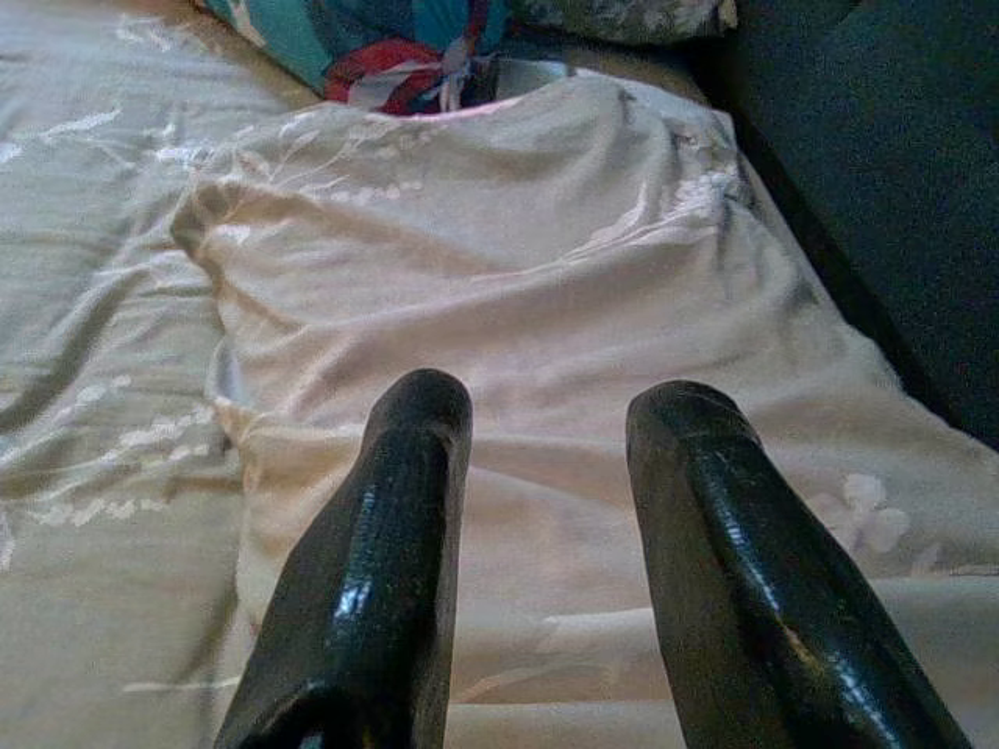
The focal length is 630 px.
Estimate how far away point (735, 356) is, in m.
0.333
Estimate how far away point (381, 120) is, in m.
0.447
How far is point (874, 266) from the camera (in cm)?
54.1
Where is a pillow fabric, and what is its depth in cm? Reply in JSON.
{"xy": [626, 22], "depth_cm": 76.1}
